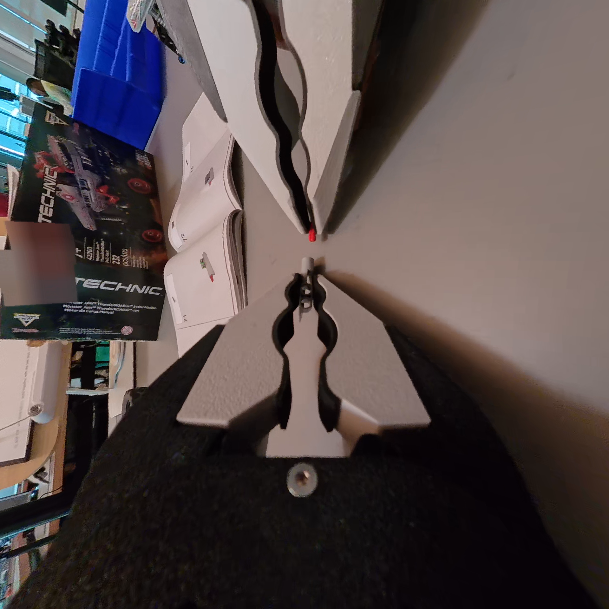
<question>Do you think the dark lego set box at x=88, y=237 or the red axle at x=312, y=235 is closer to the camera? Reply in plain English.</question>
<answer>Between the dark lego set box at x=88, y=237 and the red axle at x=312, y=235, the one more in the foreground is the red axle.</answer>
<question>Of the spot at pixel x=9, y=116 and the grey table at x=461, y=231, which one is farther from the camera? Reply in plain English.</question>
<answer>For the grey table at x=461, y=231 versus the spot at pixel x=9, y=116, the deeper object is the spot at pixel x=9, y=116.</answer>
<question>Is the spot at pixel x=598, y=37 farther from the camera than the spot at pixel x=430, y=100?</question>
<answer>nope</answer>
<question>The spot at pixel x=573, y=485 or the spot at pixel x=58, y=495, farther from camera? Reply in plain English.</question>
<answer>Ranking the spot at pixel x=573, y=485 and the spot at pixel x=58, y=495 by depth, the farther comes out as the spot at pixel x=58, y=495.</answer>
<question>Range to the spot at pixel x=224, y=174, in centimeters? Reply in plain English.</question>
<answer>The z-distance from the camera to the spot at pixel x=224, y=174 is 22.1 centimeters.</answer>
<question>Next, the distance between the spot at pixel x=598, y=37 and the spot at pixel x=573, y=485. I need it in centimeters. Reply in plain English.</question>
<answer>distance from the spot at pixel x=598, y=37 to the spot at pixel x=573, y=485 is roughly 14.0 centimeters</answer>
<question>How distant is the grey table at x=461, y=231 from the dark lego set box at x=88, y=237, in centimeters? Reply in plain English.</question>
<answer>The distance of the dark lego set box at x=88, y=237 from the grey table at x=461, y=231 is about 36.1 centimeters.</answer>
